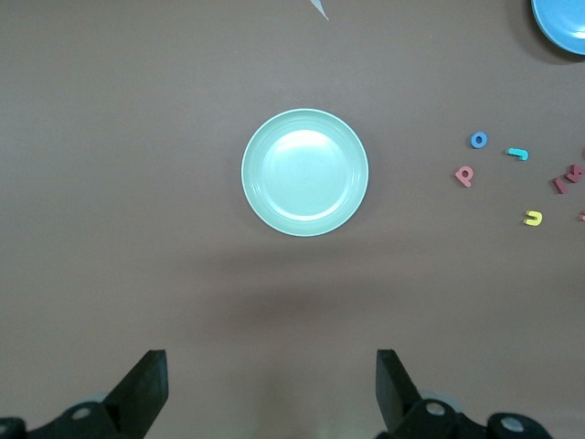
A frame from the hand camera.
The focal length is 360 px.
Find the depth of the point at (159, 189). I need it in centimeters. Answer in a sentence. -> The distance between the lens and the point at (159, 189) is 57.9 cm.
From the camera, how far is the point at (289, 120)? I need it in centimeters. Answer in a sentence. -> From the viewpoint of this photo, the point at (289, 120) is 54.4 cm away.
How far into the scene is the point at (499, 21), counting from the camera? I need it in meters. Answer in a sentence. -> Along the camera's viewing axis, the point at (499, 21) is 0.537 m out.
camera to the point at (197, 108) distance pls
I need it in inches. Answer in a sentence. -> Measured from the camera, the point at (197, 108) is 22.0 in away.
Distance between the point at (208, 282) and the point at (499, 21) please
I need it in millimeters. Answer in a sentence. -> The straight-line distance between the point at (208, 282) and the point at (499, 21) is 618 mm.
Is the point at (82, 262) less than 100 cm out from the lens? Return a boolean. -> True
